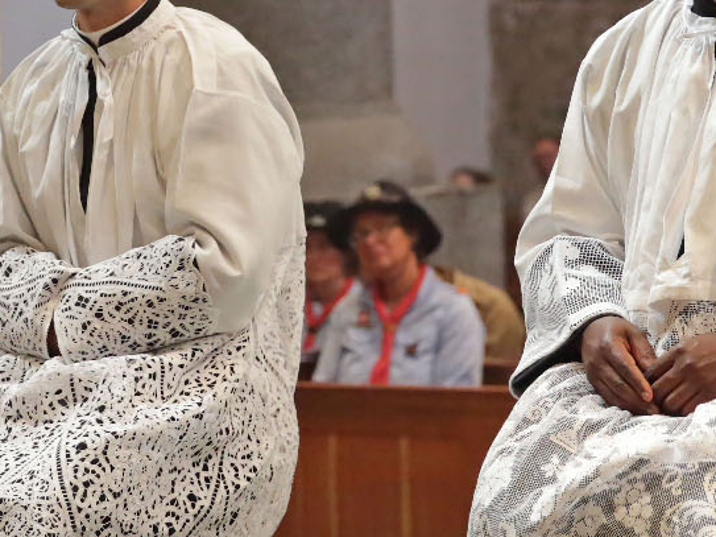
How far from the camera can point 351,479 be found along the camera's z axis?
17.9ft

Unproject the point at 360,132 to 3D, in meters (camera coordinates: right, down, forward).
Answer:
(0.01, -0.48, 9.02)

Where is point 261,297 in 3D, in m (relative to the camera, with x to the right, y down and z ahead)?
(-0.15, 0.04, 3.81)

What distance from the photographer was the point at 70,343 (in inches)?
146

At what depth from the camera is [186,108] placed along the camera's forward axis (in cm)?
382

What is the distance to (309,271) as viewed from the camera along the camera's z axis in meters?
7.03

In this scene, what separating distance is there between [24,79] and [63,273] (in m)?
0.43

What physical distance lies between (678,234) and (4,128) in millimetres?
1112

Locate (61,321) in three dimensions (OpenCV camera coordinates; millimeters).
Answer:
(-438, 78, 3717)

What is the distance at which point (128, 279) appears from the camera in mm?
3703

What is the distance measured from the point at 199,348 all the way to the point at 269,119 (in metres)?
0.38

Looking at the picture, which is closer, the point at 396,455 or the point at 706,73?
the point at 706,73

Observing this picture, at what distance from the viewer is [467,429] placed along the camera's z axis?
17.5 ft

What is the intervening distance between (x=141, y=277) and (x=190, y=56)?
1.30 ft

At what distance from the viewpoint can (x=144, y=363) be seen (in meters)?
3.68

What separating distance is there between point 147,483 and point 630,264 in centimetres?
78

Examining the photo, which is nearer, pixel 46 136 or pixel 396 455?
pixel 46 136

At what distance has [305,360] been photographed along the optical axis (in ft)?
21.9

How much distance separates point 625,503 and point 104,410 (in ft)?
2.51

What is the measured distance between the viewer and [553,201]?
391 centimetres
